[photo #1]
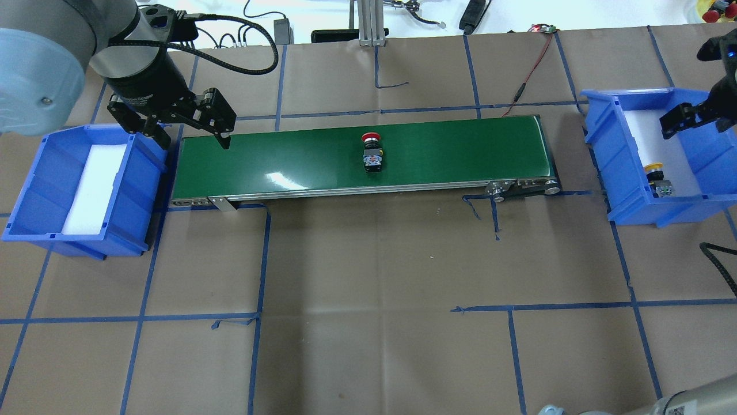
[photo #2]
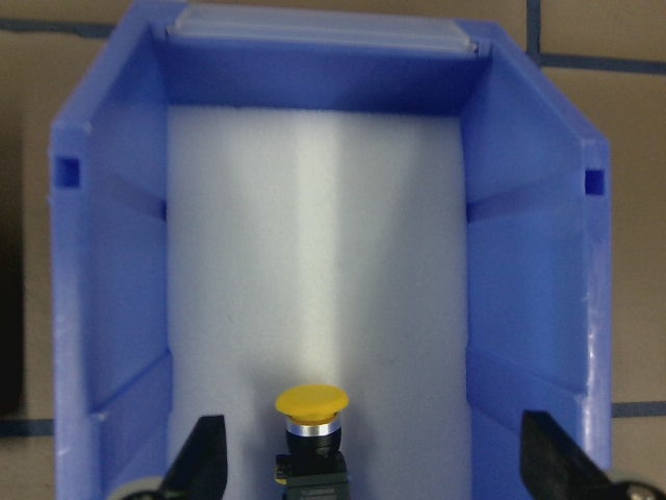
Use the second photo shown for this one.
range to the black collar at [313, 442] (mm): 250
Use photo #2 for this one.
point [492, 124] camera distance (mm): 263
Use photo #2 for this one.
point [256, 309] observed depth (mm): 284
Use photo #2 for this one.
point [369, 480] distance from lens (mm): 288
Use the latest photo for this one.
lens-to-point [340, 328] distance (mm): 289
